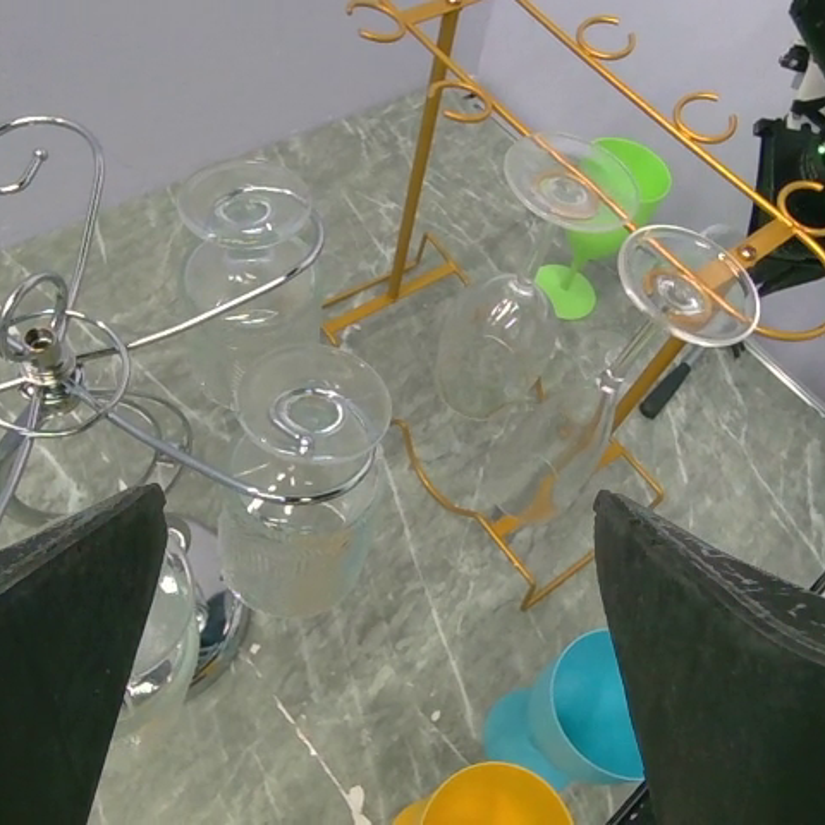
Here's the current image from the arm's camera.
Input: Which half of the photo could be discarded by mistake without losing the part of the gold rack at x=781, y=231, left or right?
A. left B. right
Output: A
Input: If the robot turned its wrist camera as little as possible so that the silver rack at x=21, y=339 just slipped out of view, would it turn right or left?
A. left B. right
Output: B
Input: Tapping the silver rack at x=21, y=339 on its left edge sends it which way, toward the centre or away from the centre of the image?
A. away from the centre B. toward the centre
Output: B
